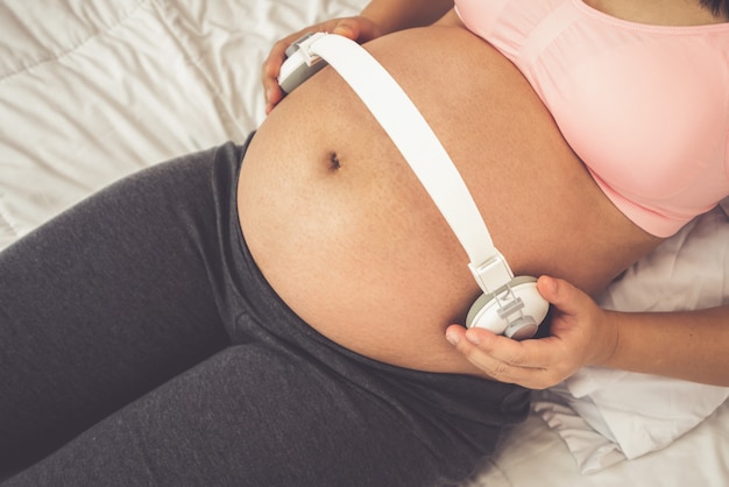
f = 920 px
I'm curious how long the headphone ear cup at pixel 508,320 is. It comes to about 0.077 metres.
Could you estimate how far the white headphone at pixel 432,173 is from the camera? Maybe 0.788 metres.
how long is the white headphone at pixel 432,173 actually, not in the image Approximately 0.326 metres.
